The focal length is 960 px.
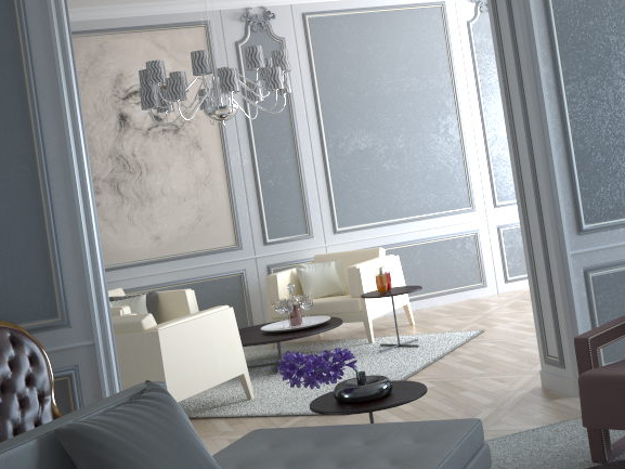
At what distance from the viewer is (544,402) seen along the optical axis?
445 centimetres

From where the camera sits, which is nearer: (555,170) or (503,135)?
(555,170)

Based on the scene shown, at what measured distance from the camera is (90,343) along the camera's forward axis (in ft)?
12.7

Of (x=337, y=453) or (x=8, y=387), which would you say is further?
(x=8, y=387)

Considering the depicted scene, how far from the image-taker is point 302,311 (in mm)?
6986

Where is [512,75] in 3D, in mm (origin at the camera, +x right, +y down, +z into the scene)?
(963, -764, 4527)

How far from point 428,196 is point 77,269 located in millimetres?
4699

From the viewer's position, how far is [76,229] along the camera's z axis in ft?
12.7

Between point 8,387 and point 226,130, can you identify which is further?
point 226,130

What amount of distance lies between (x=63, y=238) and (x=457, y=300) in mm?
4917

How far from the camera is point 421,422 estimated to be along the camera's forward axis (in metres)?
3.00

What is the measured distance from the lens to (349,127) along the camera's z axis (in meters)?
7.95

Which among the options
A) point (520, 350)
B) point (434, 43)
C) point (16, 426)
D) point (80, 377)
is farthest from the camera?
point (434, 43)

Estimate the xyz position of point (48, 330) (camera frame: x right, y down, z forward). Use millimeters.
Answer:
(-1019, 369, 3846)

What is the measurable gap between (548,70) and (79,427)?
2939mm

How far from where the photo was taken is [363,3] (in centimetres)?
797

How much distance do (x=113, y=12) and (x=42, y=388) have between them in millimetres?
4444

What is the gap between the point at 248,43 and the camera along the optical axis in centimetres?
773

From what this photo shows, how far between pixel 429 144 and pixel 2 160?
16.0ft

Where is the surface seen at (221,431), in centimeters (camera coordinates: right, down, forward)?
(-45, 98, 493)

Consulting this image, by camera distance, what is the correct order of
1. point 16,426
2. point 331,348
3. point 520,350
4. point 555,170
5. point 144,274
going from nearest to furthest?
point 16,426 < point 555,170 < point 520,350 < point 331,348 < point 144,274

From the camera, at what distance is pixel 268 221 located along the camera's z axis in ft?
25.5

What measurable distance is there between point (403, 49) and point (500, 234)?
1816mm
